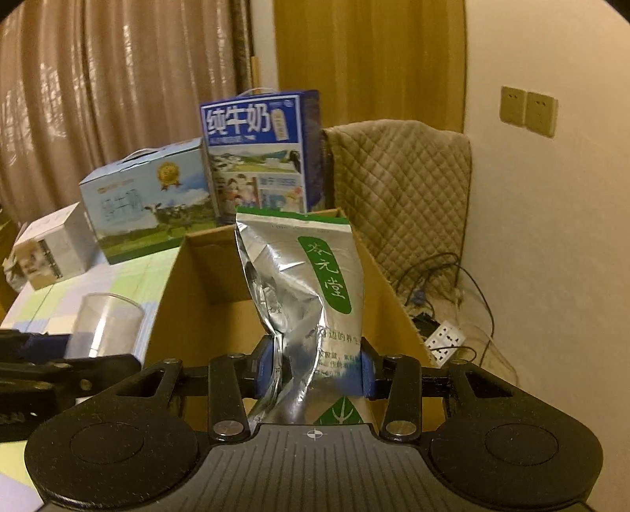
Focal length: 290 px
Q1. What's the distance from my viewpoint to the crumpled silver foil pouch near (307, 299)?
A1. approx. 12.0 cm

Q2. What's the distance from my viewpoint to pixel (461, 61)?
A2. approx. 56.6 cm

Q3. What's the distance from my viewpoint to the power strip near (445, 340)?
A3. approx. 65.6 cm

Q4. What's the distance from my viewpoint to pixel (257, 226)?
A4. approx. 14.1 cm

